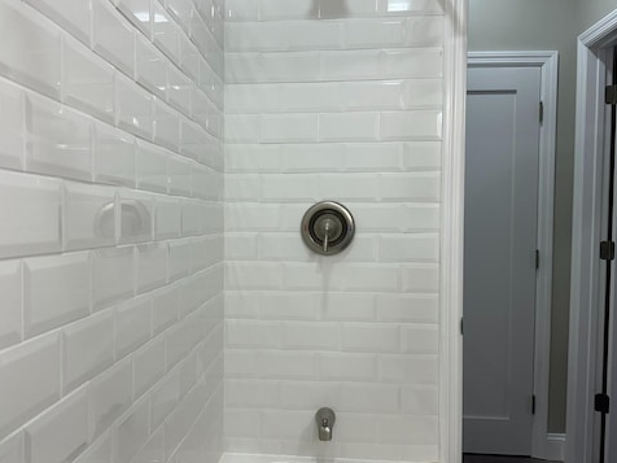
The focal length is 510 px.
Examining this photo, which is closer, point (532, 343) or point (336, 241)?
point (336, 241)

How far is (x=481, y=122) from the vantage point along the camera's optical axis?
2828 mm

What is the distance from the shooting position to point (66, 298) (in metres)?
0.66

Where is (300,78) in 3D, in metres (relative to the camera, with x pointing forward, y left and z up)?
(1.66, 0.03, 0.49)

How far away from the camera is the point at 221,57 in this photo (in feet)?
5.29

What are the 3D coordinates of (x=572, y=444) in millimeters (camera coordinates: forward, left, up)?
(2841, -1415, -1145)

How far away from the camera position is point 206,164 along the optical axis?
1.43 m

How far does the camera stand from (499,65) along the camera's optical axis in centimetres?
283

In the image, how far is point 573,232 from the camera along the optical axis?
2.81m

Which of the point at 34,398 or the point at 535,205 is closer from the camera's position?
the point at 34,398

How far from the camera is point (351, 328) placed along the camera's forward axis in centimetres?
168

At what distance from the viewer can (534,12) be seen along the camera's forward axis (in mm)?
2818

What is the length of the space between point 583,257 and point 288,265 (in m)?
1.86

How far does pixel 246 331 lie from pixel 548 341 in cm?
192

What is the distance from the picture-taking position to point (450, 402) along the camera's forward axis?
1.65 m

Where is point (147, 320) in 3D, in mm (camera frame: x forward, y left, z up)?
(941, 302, -167)

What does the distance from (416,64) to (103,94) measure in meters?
1.14

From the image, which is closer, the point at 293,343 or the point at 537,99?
the point at 293,343

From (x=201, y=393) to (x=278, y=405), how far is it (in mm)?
393

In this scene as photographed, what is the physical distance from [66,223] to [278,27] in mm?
1210

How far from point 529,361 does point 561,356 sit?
0.56ft

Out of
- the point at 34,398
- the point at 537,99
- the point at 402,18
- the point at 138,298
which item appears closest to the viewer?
the point at 34,398

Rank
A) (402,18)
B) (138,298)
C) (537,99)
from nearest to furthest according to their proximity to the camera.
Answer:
(138,298)
(402,18)
(537,99)
